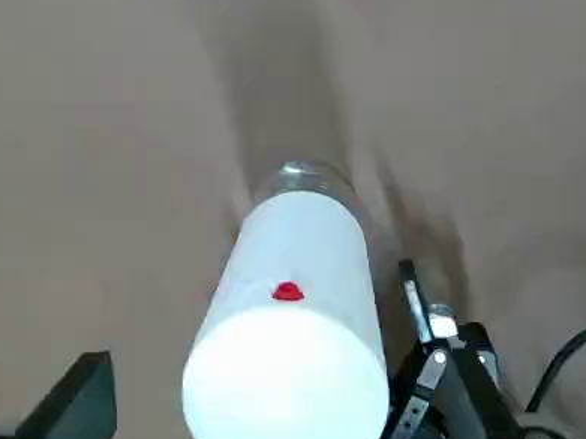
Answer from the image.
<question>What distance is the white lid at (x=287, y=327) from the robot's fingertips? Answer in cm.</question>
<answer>Roughly 1.3cm.</answer>
